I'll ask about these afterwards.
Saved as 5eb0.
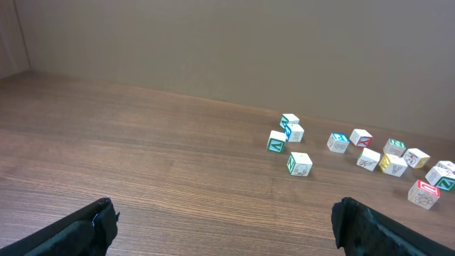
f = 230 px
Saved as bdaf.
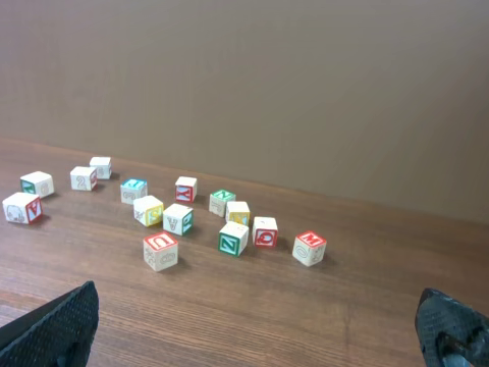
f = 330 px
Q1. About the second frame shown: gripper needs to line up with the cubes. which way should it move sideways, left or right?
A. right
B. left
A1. B

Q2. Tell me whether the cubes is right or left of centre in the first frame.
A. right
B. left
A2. A

